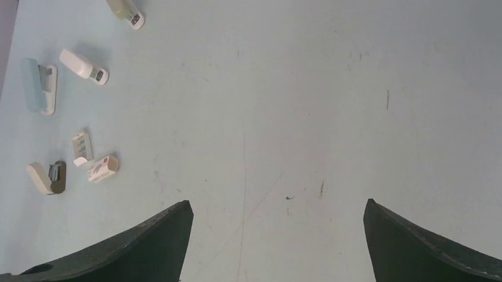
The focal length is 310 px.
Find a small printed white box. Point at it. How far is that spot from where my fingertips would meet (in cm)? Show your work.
Where the fingertips would meet: at (276, 207), depth ≈ 14.9 cm
Small printed white box: at (105, 166), depth ≈ 52.8 cm
Forward = object depth − fingertip depth = 52.8 − 14.9 = 37.9 cm
Right of the fingertips ≈ -29.8 cm
Down from the fingertips ≈ -2.6 cm
Total distance = √(forward² + right² + down²) = √(37.9² + (-29.8)² + (-2.6)²) = 48.3 cm
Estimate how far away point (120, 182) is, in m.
0.542
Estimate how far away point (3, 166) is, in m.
0.678
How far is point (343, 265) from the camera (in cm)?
38.6
